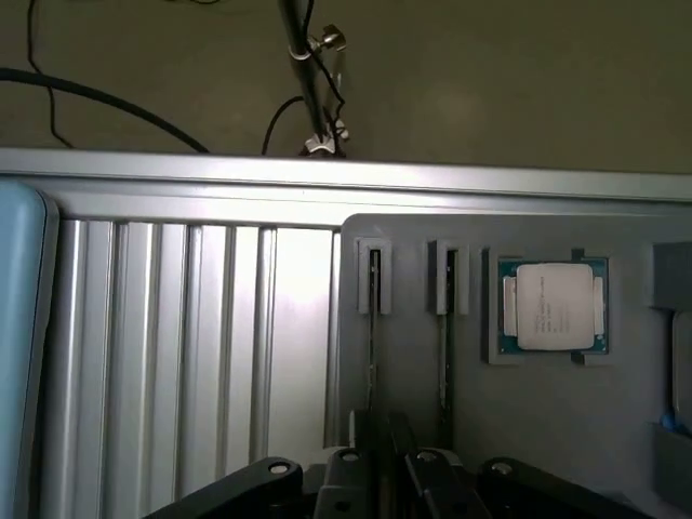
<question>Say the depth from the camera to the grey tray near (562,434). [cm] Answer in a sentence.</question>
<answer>The estimated depth of the grey tray near (562,434) from the camera is 21.9 centimetres.</answer>
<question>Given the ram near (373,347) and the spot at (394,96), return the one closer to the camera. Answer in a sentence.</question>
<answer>Depth-wise, of the ram near (373,347) and the spot at (394,96), the nearer is the ram near (373,347).</answer>
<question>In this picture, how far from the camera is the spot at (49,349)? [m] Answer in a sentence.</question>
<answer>In this image, the depth of the spot at (49,349) is roughly 0.224 metres.</answer>
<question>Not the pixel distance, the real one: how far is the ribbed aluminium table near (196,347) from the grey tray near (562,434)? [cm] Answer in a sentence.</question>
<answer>The actual distance between the ribbed aluminium table near (196,347) and the grey tray near (562,434) is close to 19.8 centimetres.</answer>
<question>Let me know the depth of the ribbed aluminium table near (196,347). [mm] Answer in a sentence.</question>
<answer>The camera is separated from the ribbed aluminium table near (196,347) by 227 millimetres.</answer>
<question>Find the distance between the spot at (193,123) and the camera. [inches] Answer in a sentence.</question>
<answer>The spot at (193,123) sits 43.1 inches from the camera.</answer>
